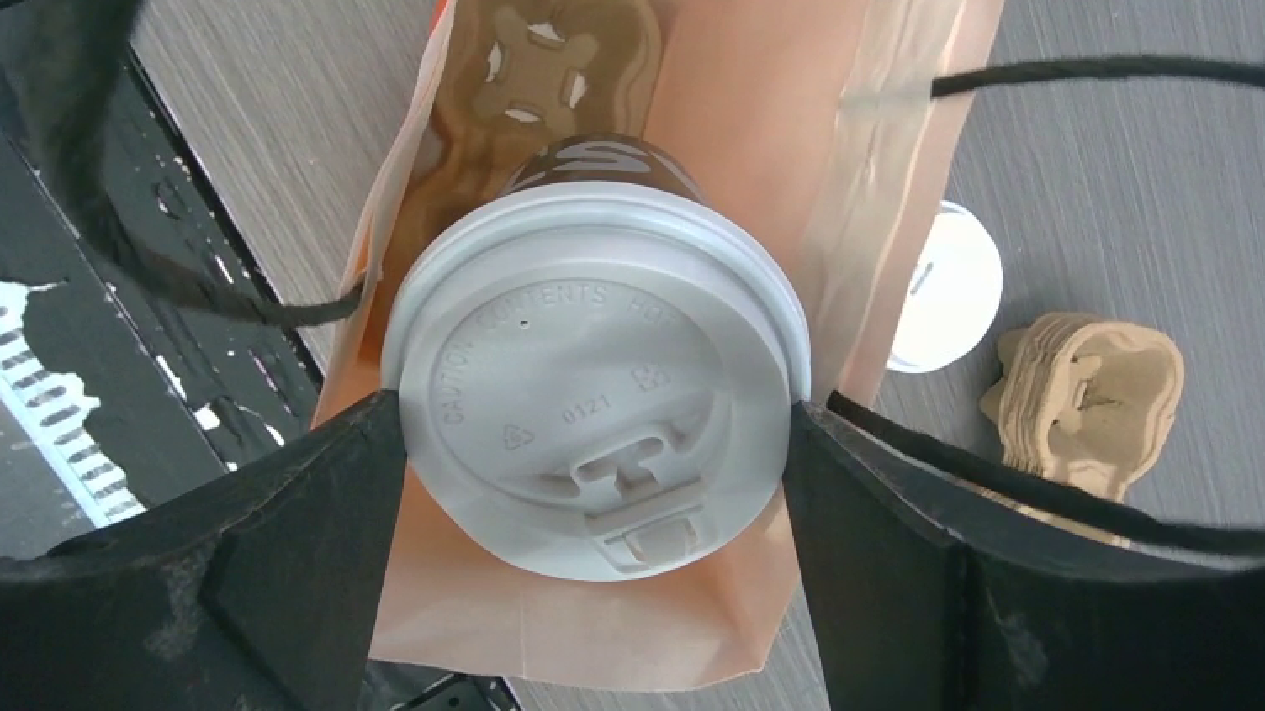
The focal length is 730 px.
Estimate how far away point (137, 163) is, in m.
0.35
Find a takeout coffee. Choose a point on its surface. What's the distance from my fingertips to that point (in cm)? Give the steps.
Where the fingertips would meet: pixel (593, 408), depth ≈ 14.9 cm
Takeout coffee: pixel (579, 311), depth ≈ 12.9 cm
Ahead = object depth - fingertip depth = 12.9 - 14.9 = -2.0 cm
Right of the fingertips ≈ -0.2 cm
Down from the fingertips ≈ -1.9 cm
Total distance = √(ahead² + right² + down²) = √((-2.0)² + (-0.2)² + (-1.9)²) = 2.8 cm
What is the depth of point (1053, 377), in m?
0.43
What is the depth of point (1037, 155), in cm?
49.0
